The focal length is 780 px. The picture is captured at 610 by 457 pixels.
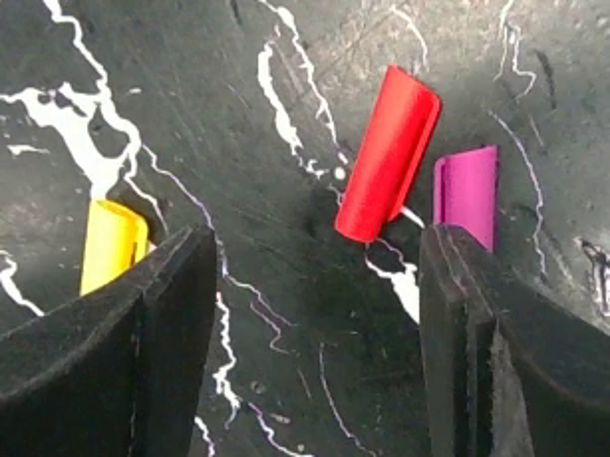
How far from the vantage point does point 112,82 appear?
0.205m

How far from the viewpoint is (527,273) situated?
190mm

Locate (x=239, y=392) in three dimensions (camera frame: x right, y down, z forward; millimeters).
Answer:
(-17, 43, 214)

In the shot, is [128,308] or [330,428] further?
[330,428]

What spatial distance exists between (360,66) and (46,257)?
0.100 metres

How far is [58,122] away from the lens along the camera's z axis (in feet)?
0.689

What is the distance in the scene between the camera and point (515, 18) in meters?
0.179

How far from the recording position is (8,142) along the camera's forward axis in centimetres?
21.4

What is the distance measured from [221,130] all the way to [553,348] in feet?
0.434

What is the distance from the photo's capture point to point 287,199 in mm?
200

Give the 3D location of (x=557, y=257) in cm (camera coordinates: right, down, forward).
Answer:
(6.1, 0.7, 18.8)

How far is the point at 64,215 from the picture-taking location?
0.705 feet

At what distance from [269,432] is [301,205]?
0.202ft

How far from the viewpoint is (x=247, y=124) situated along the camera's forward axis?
0.652 feet

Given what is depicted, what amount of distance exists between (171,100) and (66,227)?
0.151 feet

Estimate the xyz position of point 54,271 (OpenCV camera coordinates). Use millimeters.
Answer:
(-68, 11, 219)

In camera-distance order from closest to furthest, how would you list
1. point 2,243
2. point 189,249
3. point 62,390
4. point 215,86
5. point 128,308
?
point 62,390
point 128,308
point 189,249
point 215,86
point 2,243

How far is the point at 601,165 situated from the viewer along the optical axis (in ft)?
0.595

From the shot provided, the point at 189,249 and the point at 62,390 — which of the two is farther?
the point at 189,249

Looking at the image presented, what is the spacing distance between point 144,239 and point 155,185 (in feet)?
0.047

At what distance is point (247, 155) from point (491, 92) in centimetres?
6.3

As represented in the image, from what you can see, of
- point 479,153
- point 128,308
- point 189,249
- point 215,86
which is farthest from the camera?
point 215,86

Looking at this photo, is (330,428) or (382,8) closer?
(382,8)
